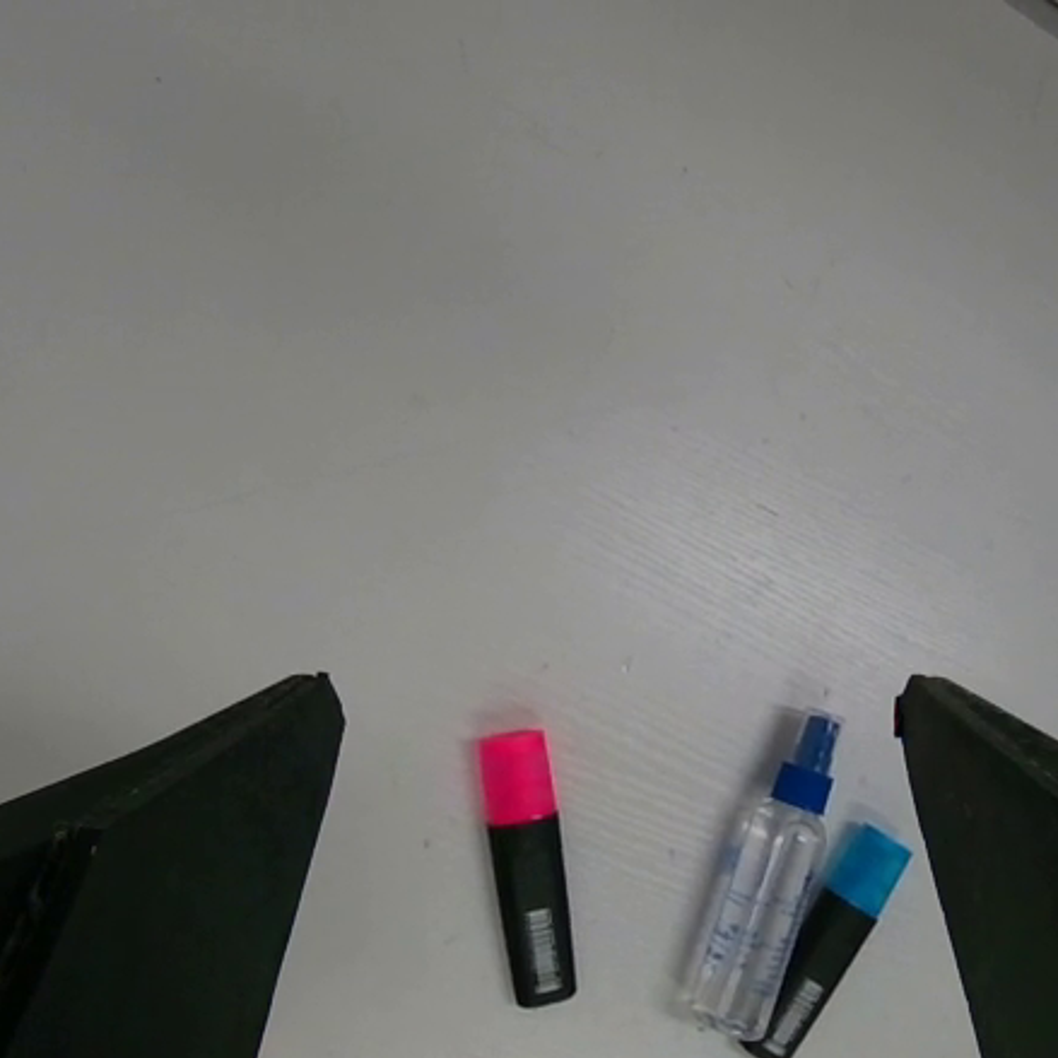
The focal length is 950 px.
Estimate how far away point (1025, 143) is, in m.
0.441
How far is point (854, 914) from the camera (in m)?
0.392
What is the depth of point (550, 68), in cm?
38.3
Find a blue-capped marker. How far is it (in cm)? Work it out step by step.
Pixel: (849, 904)
Endpoints: (799, 932), (849, 961)
Size in the image = sqrt((849 - 799)**2 + (961 - 932)**2) = 58 px
Actual size ~ 2.4 cm
Distance from the camera = focal length * actual size / size in the image = 950 * 2.4 / 58 = 39.3 cm
